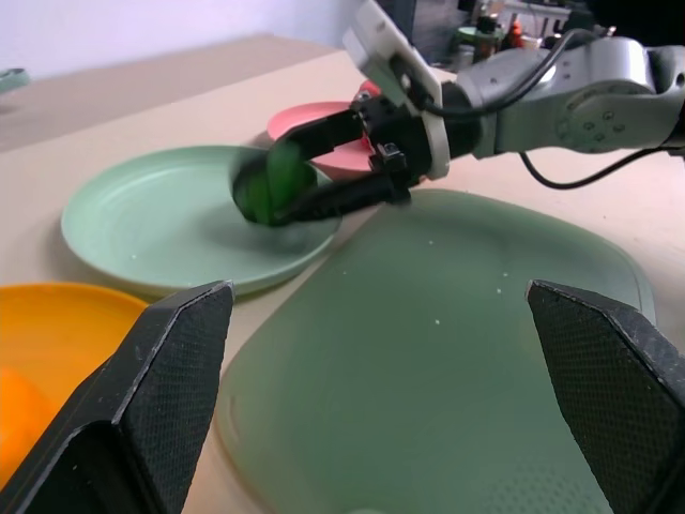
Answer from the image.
depth to the green fruit at (274, 182)	27.6 cm
camera-to-point (338, 247) distance	30.9 cm
viewer distance to point (471, 226)	34.4 cm
range to point (176, 375)	7.1 cm
point (502, 254) observed depth	31.6 cm
camera depth of point (629, 448)	6.7 cm
